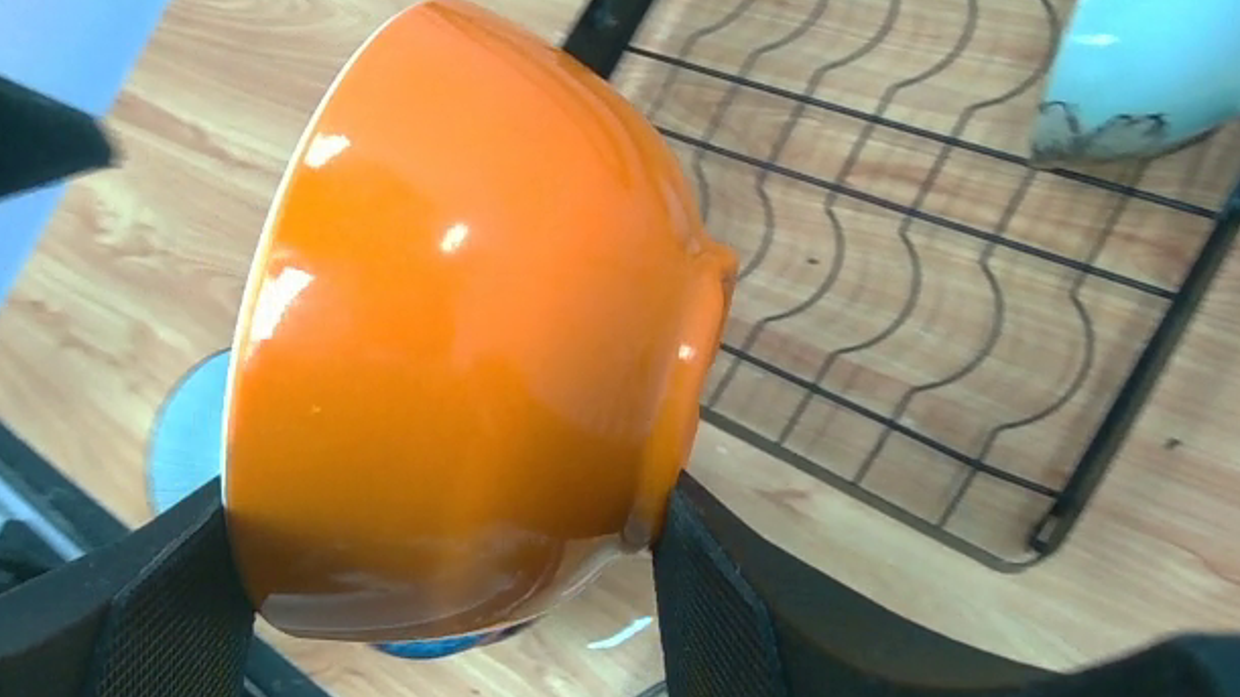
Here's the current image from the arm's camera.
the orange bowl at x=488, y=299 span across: 6.5 cm.
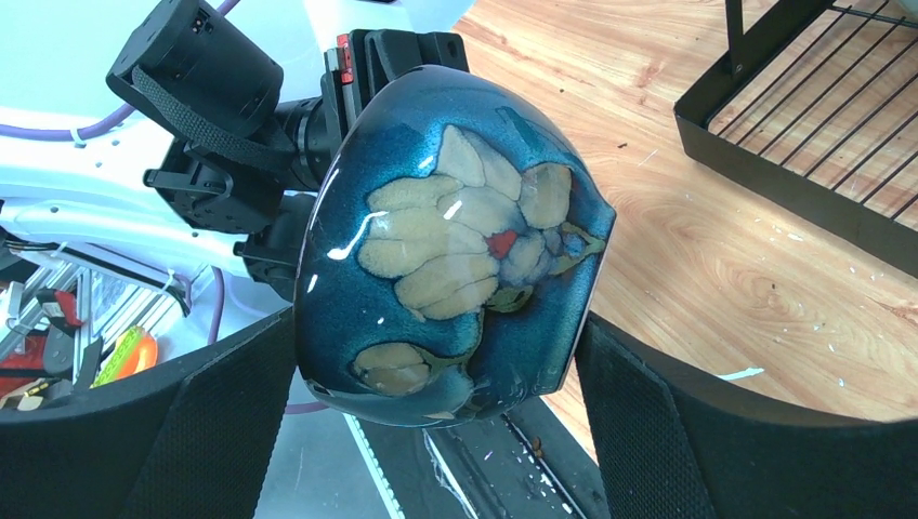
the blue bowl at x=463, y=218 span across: 7.6 cm.
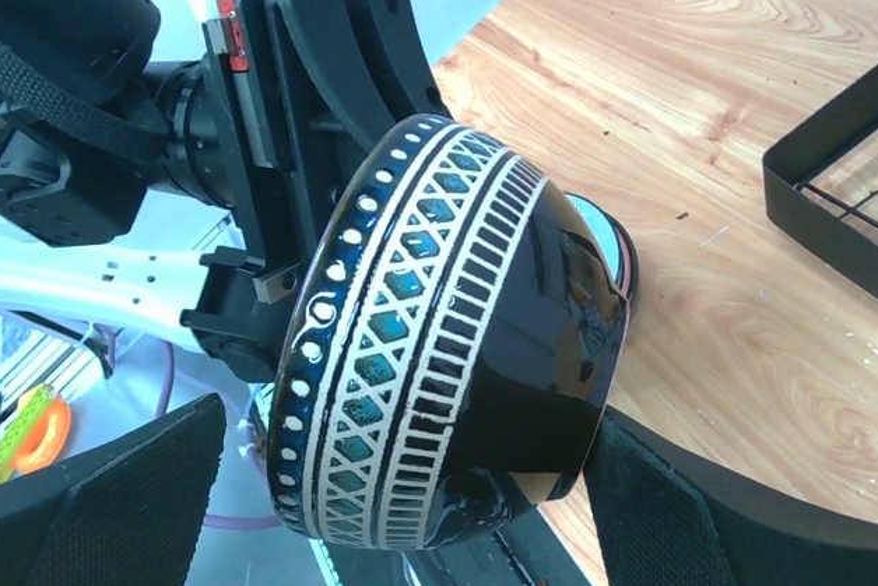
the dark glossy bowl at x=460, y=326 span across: 6.9 cm.
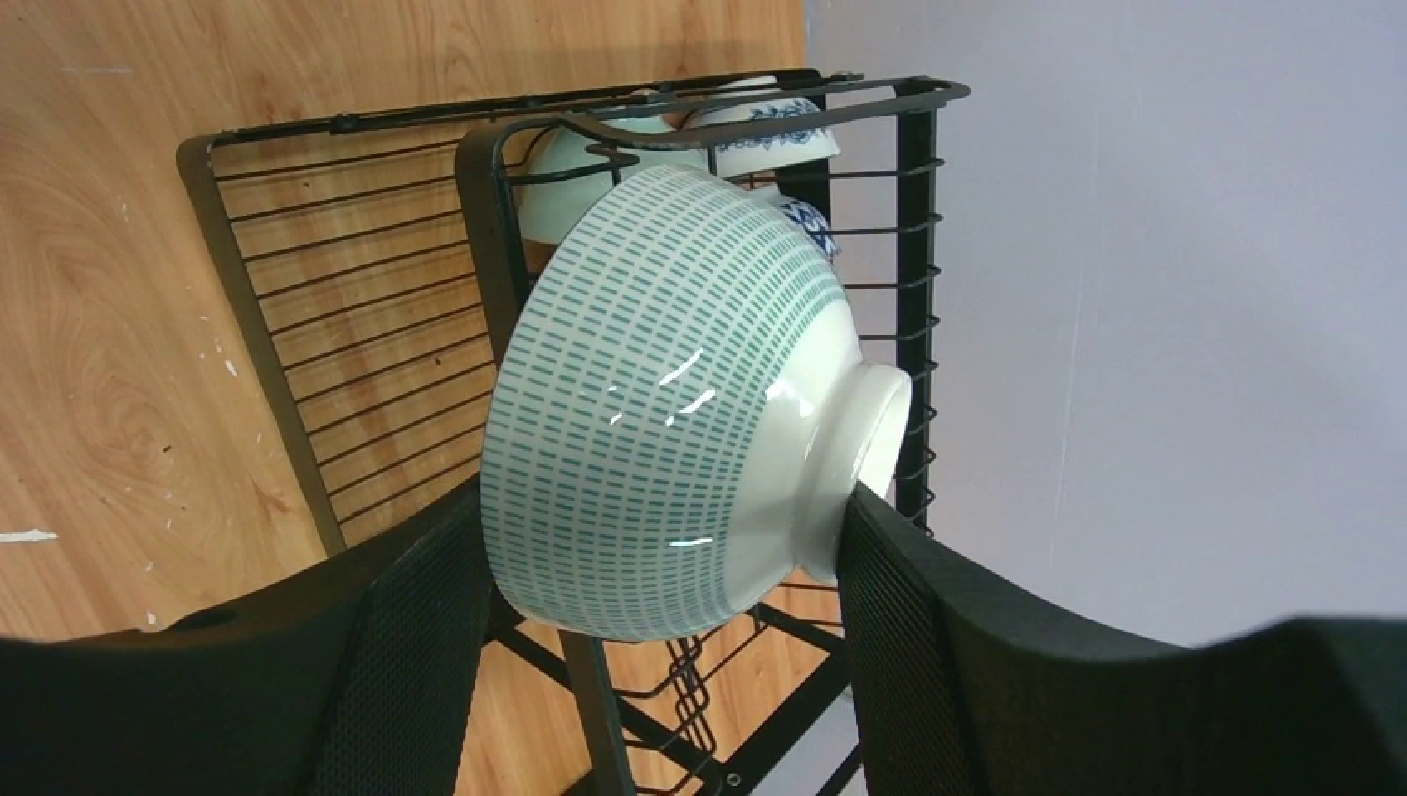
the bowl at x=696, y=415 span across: 6.6 cm.
